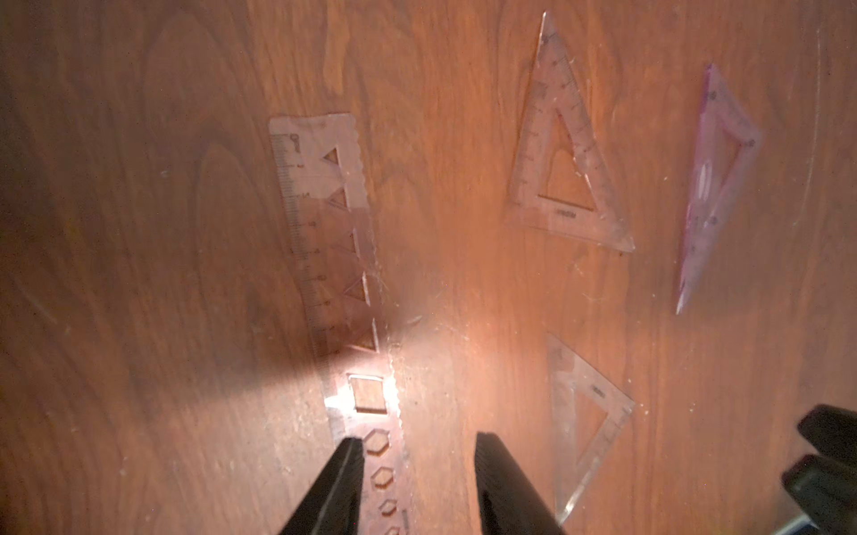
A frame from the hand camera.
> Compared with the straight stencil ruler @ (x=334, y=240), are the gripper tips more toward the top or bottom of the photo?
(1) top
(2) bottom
2
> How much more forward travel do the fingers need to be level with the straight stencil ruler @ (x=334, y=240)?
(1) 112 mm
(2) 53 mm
2
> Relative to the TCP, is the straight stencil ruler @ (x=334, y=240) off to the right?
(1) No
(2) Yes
1
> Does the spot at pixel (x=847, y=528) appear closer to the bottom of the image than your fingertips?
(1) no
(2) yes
2
